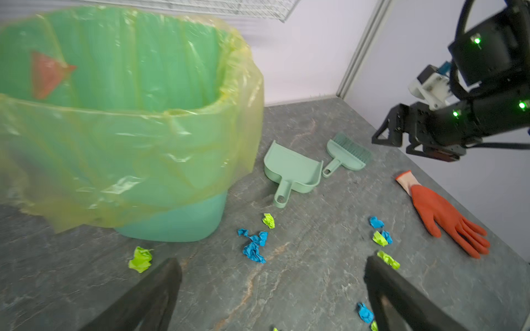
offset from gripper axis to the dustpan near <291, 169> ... 65 millimeters to the right, 139 millimeters down
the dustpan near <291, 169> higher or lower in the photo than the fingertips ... higher
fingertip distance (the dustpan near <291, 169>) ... 388 millimeters
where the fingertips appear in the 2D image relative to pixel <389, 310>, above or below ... above
